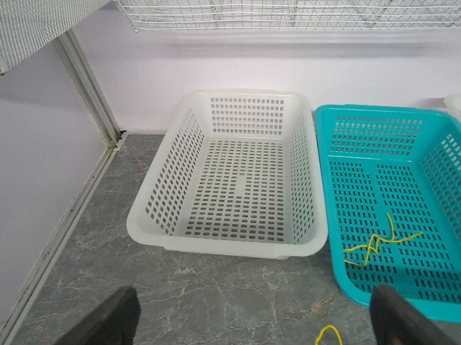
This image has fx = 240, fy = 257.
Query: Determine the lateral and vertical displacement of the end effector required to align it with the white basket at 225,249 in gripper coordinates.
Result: Move 2.7 cm to the left and 12.5 cm down.
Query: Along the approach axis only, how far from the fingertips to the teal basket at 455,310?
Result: 8.8 cm from the fingertips.
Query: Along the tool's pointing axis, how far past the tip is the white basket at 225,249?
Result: Still 15.4 cm.
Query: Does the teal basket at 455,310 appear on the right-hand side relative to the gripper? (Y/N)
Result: Y.
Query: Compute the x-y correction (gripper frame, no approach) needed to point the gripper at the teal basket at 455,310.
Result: The alignment correction needed for the teal basket at 455,310 in the gripper frame is 20.9 cm to the right and 14.1 cm down.
